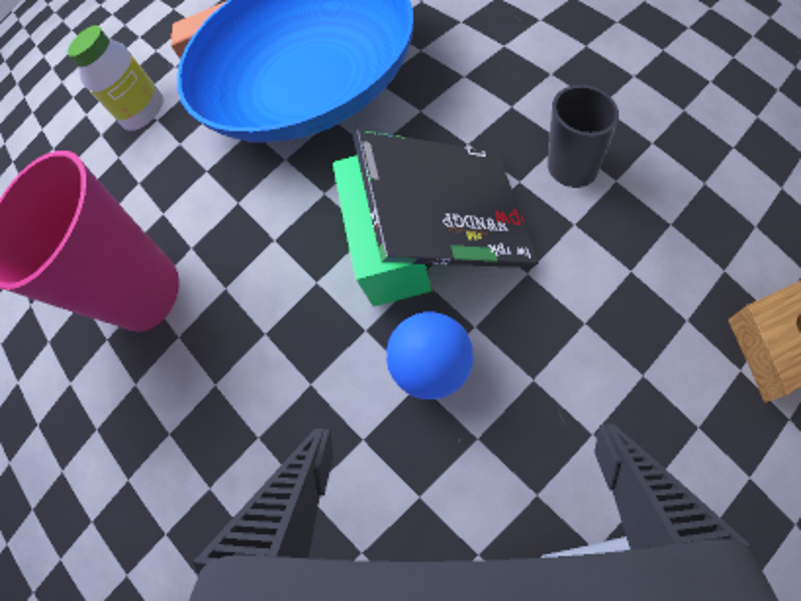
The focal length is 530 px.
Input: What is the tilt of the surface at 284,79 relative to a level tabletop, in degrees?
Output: Roughly 0 degrees.
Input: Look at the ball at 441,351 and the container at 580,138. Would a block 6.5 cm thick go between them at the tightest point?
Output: Yes.
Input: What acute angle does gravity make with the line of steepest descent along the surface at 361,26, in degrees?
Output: Roughly 55 degrees.
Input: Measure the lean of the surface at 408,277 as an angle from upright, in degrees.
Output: Roughly 0 degrees.
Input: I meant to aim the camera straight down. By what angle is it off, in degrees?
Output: Roughly 22 degrees.
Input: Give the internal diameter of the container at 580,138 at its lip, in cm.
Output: Roughly 3.2 cm.
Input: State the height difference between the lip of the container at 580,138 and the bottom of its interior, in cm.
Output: Roughly 5.0 cm.
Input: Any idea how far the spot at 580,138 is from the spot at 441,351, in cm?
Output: Roughly 13.1 cm.
